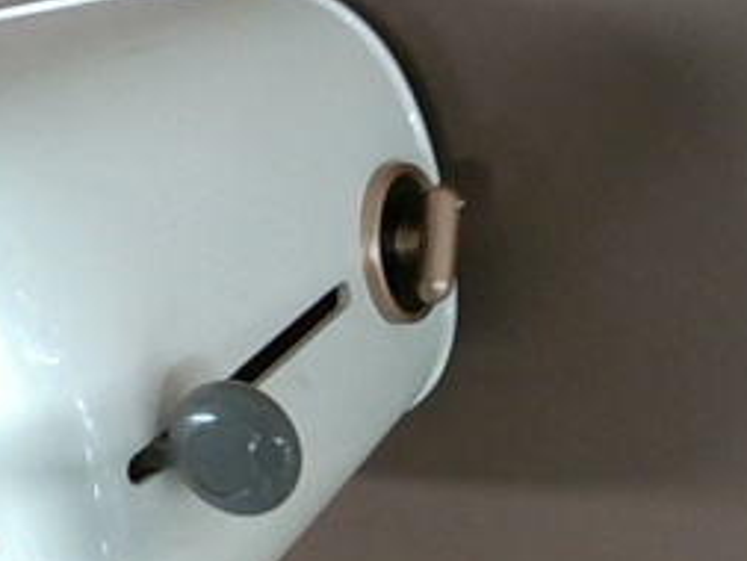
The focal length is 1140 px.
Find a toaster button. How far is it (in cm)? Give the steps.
Position in the image: (234, 447)
Opposite edges: (186, 397), (286, 498)
Apparent size = sqrt((286 - 186)^2 + (498 - 397)^2) = 142 px
Actual size ≈ 2.4 cm
Distance = focal length * actual size / apparent size = 1140 * 2.4 / 142 = 19.3 cm
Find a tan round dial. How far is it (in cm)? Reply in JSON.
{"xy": [411, 246], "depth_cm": 27.7}
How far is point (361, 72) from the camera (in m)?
0.281
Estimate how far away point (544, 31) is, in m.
0.287
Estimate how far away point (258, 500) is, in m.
0.193
